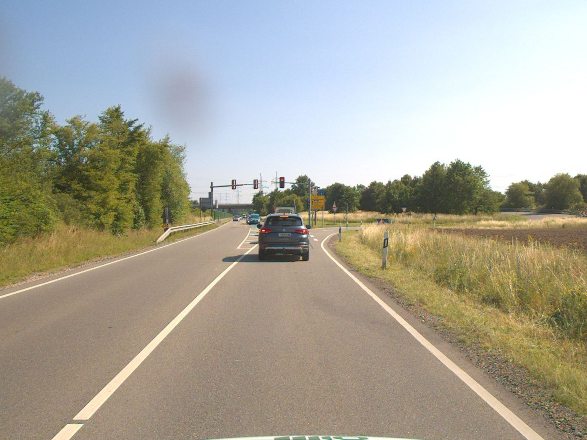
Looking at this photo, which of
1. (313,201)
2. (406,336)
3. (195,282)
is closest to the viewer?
(406,336)

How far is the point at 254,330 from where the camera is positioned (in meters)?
7.93

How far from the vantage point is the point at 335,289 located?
12.3 meters

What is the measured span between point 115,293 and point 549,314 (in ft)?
25.8

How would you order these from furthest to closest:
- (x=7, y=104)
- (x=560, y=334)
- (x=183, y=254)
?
(x=7, y=104) > (x=183, y=254) > (x=560, y=334)

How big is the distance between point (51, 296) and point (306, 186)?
6550 cm

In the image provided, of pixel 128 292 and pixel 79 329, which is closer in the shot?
pixel 79 329

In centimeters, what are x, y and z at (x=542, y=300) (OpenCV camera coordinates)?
(419, 129, 999)

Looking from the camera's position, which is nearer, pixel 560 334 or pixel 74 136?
pixel 560 334

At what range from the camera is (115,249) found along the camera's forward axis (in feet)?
81.2

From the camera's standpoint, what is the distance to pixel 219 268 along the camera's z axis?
17.0m

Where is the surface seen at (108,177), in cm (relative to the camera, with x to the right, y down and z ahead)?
(-999, -219, 3194)

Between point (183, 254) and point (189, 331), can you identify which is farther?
point (183, 254)

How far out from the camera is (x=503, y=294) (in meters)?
10.5

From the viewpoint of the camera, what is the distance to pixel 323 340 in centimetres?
730

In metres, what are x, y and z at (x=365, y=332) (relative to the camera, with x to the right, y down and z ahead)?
(0.95, 1.42, 7.81)

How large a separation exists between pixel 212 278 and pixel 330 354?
7946 millimetres

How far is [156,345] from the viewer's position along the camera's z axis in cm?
695

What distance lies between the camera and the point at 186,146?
58534mm

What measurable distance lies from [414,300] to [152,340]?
5.04 meters

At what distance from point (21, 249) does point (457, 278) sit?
13644 millimetres

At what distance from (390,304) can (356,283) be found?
123 inches

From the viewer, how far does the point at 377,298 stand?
36.4ft
